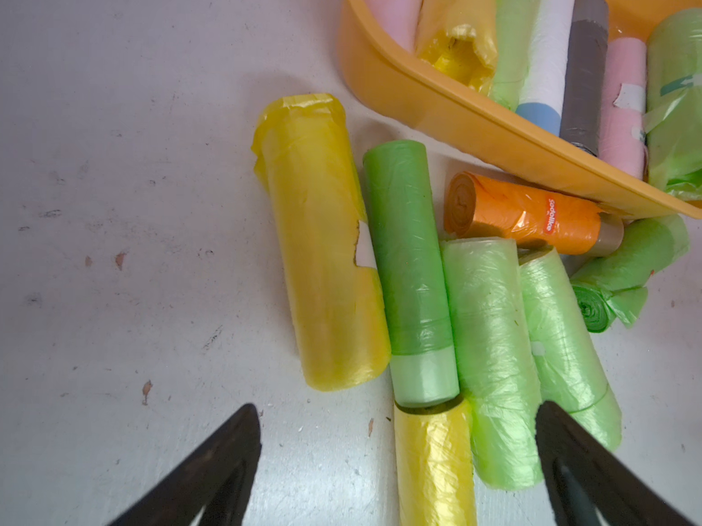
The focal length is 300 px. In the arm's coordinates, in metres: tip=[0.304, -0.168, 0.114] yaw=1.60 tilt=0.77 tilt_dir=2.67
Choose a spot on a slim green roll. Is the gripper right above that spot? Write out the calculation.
Slim green roll: pixel (499, 384)
Going straight down, the gripper lands at: (343, 382)
Error right in the image ~ 0.092 m
Error up in the image ~ -0.008 m
Image right, in the arm's axes = (cos(yaw), sin(yaw)) = (cos(1.60), sin(1.60)) = (-0.029, 1.000)
Image up, in the arm's axes = (-sin(yaw), cos(yaw)) = (-1.000, -0.029)
Move = error right * image right + error up * image up = 0.092 * (-0.029, 1.000) + (-0.008) * (-1.000, -0.029) = (0.005, 0.092) m
Target = tip + move = (0.304, -0.168) + (0.005, 0.092) = (0.309, -0.076) m
Length of the move = sqrt(0.005**2 + 0.092**2) = 0.092 m
Lined up (within 0.02 m)? 0.092 >= 0.02, so no
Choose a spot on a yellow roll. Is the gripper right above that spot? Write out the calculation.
Yellow roll: pixel (434, 449)
Going straight down, the gripper lands at: (343, 382)
Error right in the image ~ 0.050 m
Error up in the image ~ -0.036 m
Image right, in the arm's axes = (cos(yaw), sin(yaw)) = (cos(1.60), sin(1.60)) = (-0.029, 1.000)
Image up, in the arm's axes = (-sin(yaw), cos(yaw)) = (-1.000, -0.029)
Move = error right * image right + error up * image up = 0.050 * (-0.029, 1.000) + (-0.036) * (-1.000, -0.029) = (0.035, 0.051) m
Target = tip + move = (0.304, -0.168) + (0.035, 0.051) = (0.339, -0.117) m
Length of the move = sqrt(0.035**2 + 0.051**2) = 0.062 m
Lined up (within 0.02 m)? 0.062 >= 0.02, so no
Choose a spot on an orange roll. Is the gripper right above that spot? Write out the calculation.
Orange roll: pixel (490, 207)
Going straight down, the gripper lands at: (343, 382)
Error right in the image ~ 0.094 m
Error up in the image ~ 0.094 m
Image right, in the arm's axes = (cos(yaw), sin(yaw)) = (cos(1.60), sin(1.60)) = (-0.029, 1.000)
Image up, in the arm's axes = (-sin(yaw), cos(yaw)) = (-1.000, -0.029)
Move = error right * image right + error up * image up = 0.094 * (-0.029, 1.000) + 0.094 * (-1.000, -0.029) = (-0.097, 0.091) m
Target = tip + move = (0.304, -0.168) + (-0.097, 0.091) = (0.207, -0.077) m
Length of the move = sqrt((-0.097)**2 + 0.091**2) = 0.133 m
Lined up (within 0.02 m)? 0.133 >= 0.02, so no
